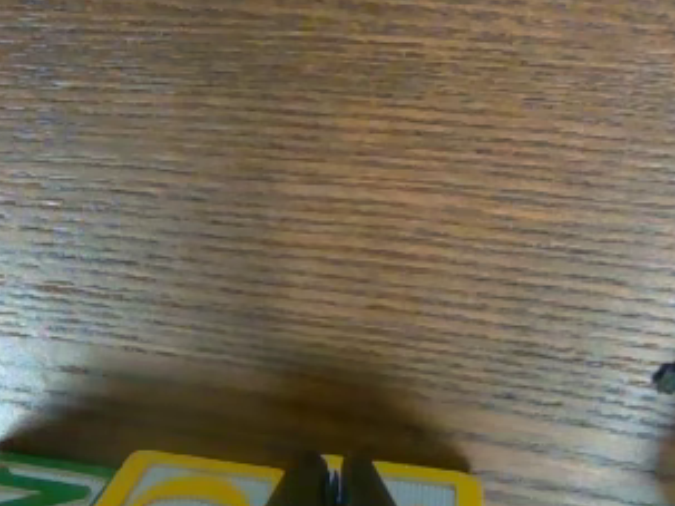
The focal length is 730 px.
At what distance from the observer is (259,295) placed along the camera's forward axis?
0.383ft

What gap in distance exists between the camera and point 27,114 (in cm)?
11.3

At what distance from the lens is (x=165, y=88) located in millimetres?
108

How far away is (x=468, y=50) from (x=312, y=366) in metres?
0.06

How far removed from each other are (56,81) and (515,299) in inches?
3.06

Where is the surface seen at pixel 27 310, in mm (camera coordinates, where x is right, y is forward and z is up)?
(-54, 125, -10)

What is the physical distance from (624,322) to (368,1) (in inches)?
2.37

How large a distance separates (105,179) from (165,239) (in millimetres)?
13

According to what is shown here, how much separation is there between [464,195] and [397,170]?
0.01 metres

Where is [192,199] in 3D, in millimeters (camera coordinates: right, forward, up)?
(-23, 113, 8)

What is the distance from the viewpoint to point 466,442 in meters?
0.12

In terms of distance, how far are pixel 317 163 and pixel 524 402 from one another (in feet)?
0.16

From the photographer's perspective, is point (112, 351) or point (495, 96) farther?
point (112, 351)

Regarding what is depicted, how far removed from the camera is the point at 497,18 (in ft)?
0.32

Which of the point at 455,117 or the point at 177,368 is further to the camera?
the point at 177,368

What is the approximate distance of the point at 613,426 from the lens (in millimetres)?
115

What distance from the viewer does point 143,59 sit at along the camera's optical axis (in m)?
0.11

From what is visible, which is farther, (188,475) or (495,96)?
(188,475)

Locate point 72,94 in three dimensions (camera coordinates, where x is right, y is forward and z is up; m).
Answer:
(-0.041, 0.110, 0.024)

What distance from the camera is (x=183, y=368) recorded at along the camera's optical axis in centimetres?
12.3

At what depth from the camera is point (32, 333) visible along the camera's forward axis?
0.13 metres
